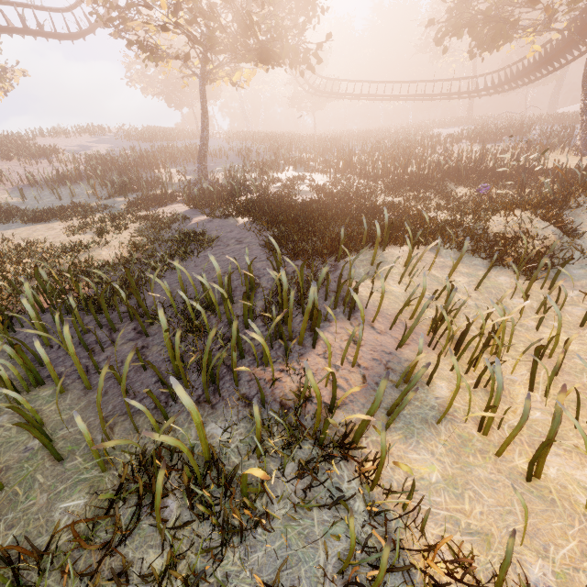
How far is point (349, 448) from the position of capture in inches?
121

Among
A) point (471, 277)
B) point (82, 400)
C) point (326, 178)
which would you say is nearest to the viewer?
point (82, 400)

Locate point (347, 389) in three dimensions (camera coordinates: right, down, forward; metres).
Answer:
(0.72, 1.29, 3.94)

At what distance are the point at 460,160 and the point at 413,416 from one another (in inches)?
728

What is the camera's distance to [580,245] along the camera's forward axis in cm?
808

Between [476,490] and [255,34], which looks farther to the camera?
[255,34]

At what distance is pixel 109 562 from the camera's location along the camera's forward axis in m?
2.33

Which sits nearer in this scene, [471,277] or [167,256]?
[471,277]

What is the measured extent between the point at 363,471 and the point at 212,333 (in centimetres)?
213

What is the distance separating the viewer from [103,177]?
21266mm

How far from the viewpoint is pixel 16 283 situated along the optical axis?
7.98 metres

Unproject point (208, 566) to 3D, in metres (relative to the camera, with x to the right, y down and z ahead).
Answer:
(-0.61, 1.96, 2.10)

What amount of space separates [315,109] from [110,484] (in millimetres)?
56316

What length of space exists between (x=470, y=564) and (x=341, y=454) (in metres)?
1.24

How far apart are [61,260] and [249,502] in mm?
9581

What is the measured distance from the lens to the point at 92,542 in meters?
2.45

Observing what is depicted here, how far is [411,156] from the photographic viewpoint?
64.3ft

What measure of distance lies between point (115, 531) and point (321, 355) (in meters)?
2.99

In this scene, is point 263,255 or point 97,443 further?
point 263,255

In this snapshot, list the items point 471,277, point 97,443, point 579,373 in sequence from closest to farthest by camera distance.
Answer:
point 97,443 < point 579,373 < point 471,277

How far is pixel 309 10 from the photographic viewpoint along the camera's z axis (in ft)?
48.1

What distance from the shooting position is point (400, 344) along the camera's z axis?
16.0ft

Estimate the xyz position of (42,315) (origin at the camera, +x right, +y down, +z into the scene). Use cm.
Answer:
(-536, 46, 627)
